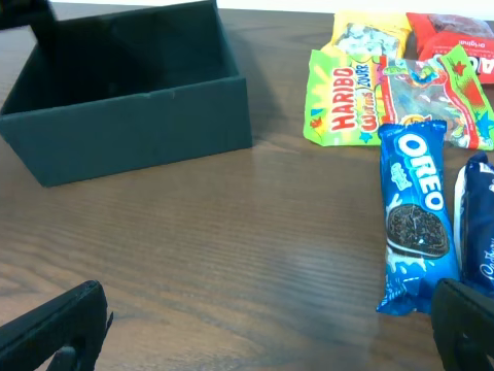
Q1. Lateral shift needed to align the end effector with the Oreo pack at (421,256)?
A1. 9.4 centimeters to the right, roughly.

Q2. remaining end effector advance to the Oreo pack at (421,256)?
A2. 9.1 centimeters or so.

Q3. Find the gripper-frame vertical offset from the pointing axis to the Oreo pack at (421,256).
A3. Move the gripper 5.0 centimeters down.

